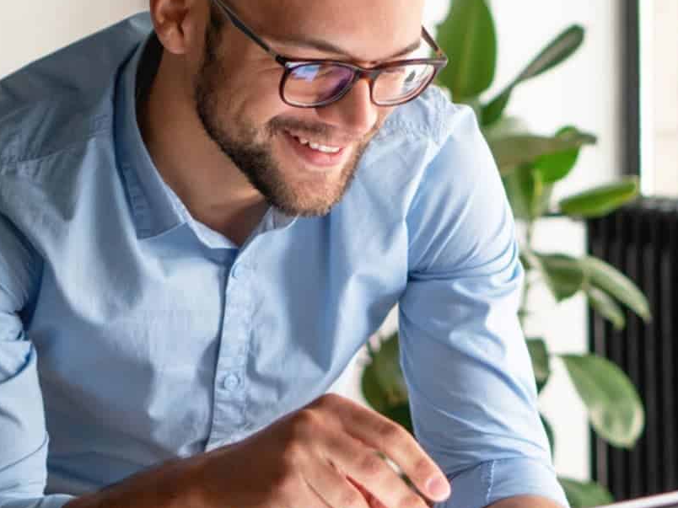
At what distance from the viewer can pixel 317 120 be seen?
1.48 m

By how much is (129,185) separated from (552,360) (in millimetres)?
1884

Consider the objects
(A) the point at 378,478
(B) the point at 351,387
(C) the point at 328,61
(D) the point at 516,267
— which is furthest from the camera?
(B) the point at 351,387

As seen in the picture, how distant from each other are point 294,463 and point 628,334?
2013mm

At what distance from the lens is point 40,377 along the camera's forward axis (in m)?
1.62

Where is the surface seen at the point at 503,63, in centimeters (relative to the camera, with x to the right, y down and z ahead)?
(32, -37, 336)

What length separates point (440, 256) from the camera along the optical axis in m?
1.68

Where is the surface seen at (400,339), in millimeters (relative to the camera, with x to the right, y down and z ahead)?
(60, 83, 1694)

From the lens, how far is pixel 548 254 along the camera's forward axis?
284 cm

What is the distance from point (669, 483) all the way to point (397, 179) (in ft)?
5.15

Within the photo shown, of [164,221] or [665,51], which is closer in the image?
[164,221]

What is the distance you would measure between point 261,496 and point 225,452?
6 centimetres

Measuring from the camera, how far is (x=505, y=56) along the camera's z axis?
11.1 feet

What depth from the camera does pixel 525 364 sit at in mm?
1683

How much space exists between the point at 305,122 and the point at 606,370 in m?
1.48

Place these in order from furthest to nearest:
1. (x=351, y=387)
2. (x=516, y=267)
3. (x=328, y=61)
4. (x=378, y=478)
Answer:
1. (x=351, y=387)
2. (x=516, y=267)
3. (x=328, y=61)
4. (x=378, y=478)

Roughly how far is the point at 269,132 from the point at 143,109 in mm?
209

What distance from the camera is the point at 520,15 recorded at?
134 inches

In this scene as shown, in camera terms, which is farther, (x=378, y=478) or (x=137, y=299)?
(x=137, y=299)

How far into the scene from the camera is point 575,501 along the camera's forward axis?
286cm

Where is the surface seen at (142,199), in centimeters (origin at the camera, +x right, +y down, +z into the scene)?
(-18, -5, 158)

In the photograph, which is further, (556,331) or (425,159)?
(556,331)

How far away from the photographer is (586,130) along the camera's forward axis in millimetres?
3523
